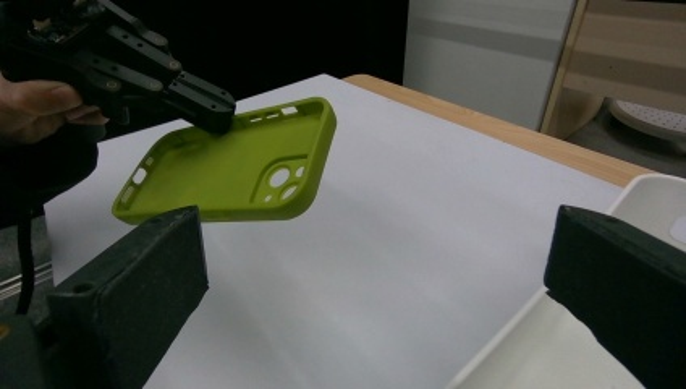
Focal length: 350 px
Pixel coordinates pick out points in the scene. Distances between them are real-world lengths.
**Question:** Measure the straight-line distance from pixel (614, 282) to pixel (18, 41). Round it.
**Answer:** 11 inches

**Question:** How far off is pixel (614, 282) from whoever took this picture? Round it.
**Answer:** 3 inches

**Question:** pixel (237, 200) or pixel (513, 313) nearer to camera
**Answer:** Pixel (237, 200)

